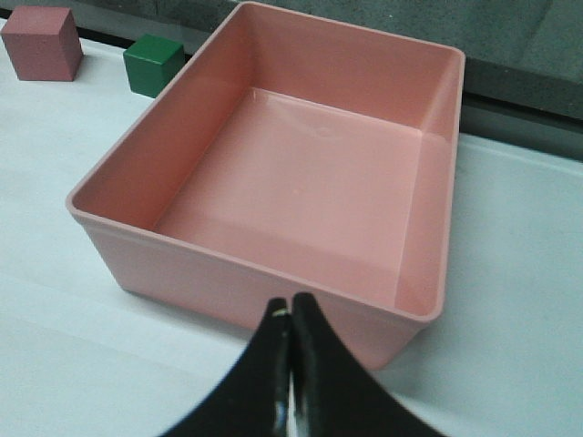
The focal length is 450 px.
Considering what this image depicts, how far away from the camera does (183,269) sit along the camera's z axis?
294 mm

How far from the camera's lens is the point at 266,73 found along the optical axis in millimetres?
528

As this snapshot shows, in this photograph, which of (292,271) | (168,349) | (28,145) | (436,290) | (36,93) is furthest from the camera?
(36,93)

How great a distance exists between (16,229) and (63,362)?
13.5 centimetres

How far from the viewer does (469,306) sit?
0.378 m

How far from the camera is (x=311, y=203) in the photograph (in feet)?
1.419

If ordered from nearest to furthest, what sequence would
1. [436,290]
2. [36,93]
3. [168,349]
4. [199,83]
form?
[436,290] < [168,349] < [199,83] < [36,93]

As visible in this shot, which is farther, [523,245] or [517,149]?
[517,149]

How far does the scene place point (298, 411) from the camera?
97mm

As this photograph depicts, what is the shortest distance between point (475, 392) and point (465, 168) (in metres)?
0.247

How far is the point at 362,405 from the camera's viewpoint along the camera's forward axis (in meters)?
0.068

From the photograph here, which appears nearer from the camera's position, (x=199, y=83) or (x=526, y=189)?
(x=199, y=83)

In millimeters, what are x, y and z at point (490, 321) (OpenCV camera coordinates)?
(165, 93, 370)

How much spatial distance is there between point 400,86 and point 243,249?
256 millimetres

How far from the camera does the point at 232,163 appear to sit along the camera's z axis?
0.457 meters

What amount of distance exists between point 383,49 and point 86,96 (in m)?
0.330

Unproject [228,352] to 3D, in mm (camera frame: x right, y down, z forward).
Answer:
(-44, 107, 331)

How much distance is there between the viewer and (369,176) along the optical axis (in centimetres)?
46.6

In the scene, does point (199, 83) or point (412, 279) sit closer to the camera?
point (412, 279)

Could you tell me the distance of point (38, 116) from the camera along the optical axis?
0.481m

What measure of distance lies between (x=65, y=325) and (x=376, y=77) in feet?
1.256

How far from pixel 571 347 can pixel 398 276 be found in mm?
144

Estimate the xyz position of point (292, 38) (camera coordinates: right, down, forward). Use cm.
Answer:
(0.5, -18.3, 48.7)
